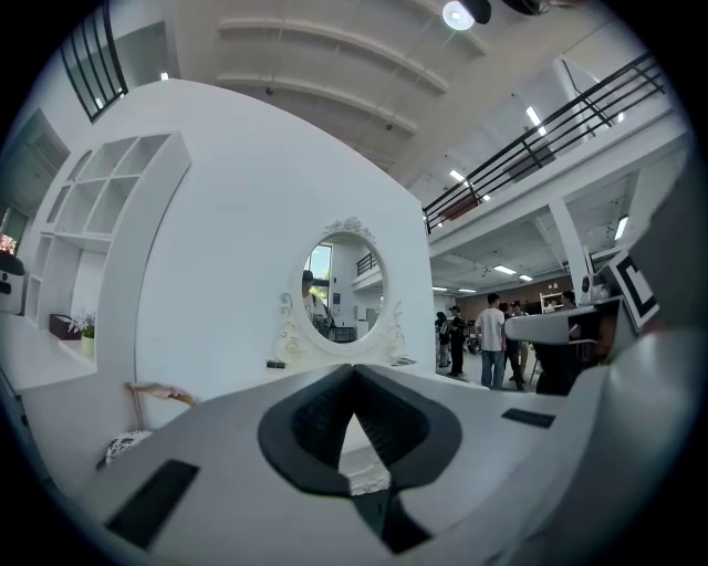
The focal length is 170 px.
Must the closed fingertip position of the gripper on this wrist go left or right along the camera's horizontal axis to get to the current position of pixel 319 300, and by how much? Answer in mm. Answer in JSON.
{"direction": "left", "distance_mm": 167}

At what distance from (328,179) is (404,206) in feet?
1.972

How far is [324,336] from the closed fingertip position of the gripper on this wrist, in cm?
67.4

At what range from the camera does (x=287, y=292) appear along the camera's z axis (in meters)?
0.697

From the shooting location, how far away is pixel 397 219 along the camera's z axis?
1101 millimetres

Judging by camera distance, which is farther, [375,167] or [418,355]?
[375,167]

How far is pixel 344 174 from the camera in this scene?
3.295ft

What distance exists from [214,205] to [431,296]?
1.423 m

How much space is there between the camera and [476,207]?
255.8 cm

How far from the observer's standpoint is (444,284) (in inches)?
196.64

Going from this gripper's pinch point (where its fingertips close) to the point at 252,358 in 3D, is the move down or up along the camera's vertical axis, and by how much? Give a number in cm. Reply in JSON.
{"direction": "down", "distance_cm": 27.1}

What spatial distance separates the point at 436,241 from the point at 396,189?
8.840ft

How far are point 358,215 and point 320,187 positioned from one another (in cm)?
28.4

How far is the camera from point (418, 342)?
3.053 feet

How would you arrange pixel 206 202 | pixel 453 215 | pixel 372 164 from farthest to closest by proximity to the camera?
pixel 453 215, pixel 372 164, pixel 206 202

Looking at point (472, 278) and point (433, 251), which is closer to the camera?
point (433, 251)

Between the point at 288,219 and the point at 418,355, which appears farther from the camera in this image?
the point at 418,355

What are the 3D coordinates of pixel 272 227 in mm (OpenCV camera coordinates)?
(-389, -261, 746)

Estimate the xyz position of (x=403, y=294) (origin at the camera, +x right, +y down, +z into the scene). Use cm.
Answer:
(29.2, 8.0, 94.1)

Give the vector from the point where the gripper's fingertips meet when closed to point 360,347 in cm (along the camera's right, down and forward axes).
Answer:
(2.7, 26.6, 65.1)

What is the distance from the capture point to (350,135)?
149.26 inches

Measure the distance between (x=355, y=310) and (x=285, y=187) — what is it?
30.38 inches

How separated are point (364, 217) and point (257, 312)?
2.548ft

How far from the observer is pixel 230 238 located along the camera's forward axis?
664 mm

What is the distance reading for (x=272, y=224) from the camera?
748mm

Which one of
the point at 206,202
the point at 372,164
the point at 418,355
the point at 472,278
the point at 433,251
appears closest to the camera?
the point at 206,202

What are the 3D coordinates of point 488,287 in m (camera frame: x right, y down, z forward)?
(5.047, 0.269, 5.216)
